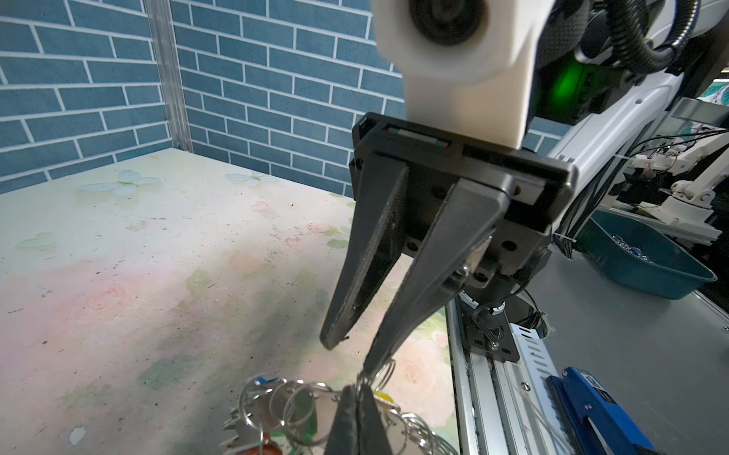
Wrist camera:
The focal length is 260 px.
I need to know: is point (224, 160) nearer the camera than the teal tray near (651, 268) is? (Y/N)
N
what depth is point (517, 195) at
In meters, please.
0.096 m
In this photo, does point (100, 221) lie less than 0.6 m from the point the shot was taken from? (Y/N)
Y
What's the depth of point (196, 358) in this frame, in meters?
0.257 m
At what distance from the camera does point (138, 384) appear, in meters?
0.230 m
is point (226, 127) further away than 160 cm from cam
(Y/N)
N
